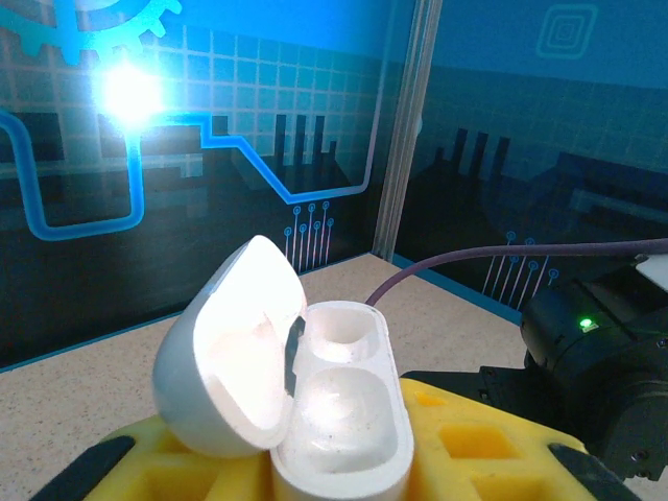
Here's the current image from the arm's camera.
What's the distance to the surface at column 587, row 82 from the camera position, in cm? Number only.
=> 62.9
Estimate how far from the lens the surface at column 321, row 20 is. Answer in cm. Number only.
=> 64.8
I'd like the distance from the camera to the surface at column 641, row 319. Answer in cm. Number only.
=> 17.8
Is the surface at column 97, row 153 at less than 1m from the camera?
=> Yes.
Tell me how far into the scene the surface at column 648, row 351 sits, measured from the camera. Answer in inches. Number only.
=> 6.6
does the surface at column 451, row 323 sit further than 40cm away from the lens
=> Yes.
